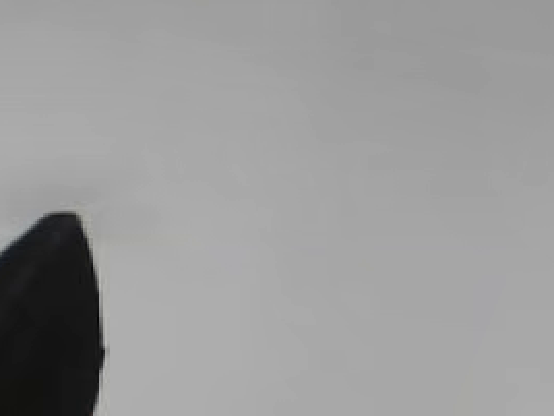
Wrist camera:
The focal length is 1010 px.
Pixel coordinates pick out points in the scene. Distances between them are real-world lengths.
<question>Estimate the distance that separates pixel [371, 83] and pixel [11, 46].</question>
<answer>approximately 5.7 in</answer>
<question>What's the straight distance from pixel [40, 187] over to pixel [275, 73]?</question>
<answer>approximately 4.0 in</answer>
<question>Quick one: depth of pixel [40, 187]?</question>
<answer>approximately 15.2 in</answer>
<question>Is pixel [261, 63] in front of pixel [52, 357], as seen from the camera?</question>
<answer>no</answer>
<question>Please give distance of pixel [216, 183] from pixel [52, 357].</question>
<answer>approximately 11.1 in</answer>
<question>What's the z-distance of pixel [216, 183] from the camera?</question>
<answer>approximately 15.2 in</answer>
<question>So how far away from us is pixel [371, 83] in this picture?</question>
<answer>approximately 16.2 in</answer>
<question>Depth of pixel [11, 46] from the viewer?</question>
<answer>approximately 16.5 in</answer>
